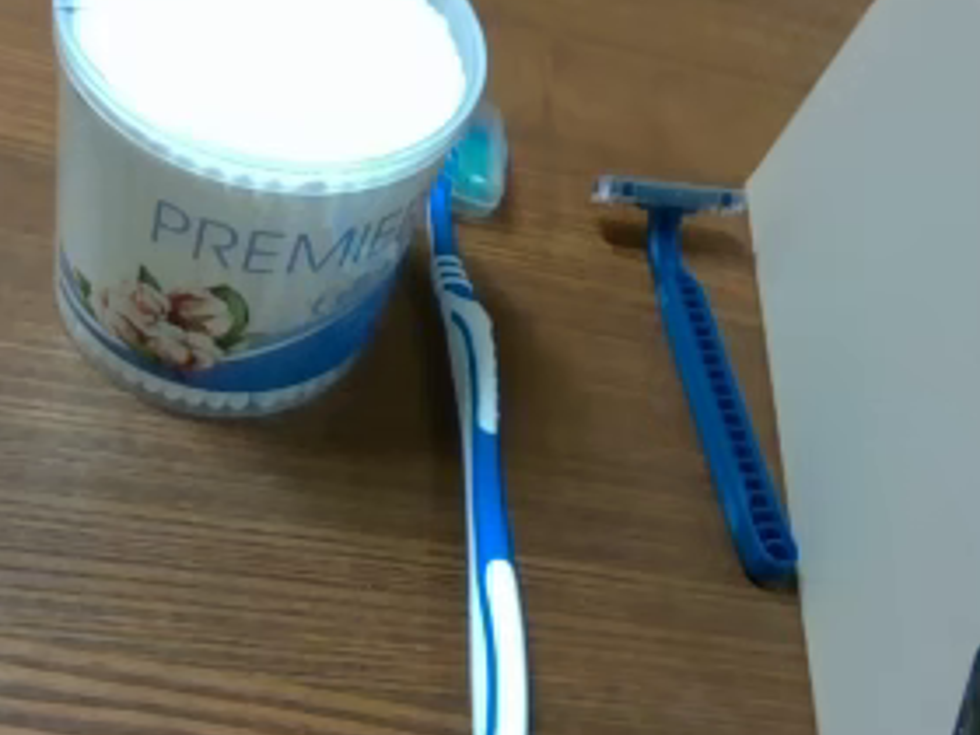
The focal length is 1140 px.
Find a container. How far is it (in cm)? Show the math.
Position in the image: (232, 246)
Edge pixels: (57, 148), (449, 148)
Span in the image = 449 - 57 = 392 px
Actual span ≈ 7.1 cm
Distance = focal length · actual span / span in the image = 1140 · 7.1 / 392 = 20.6 cm
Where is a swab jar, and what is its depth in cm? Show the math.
Position in the image: (264, 29)
Edge pixels: (57, 148), (449, 148)
Span in the image = 449 - 57 = 392 px
Actual span ≈ 7.1 cm
Distance = focal length · actual span / span in the image = 1140 · 7.1 / 392 = 20.6 cm
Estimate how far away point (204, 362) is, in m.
0.232
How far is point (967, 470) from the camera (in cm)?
21.1
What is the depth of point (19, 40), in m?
0.305
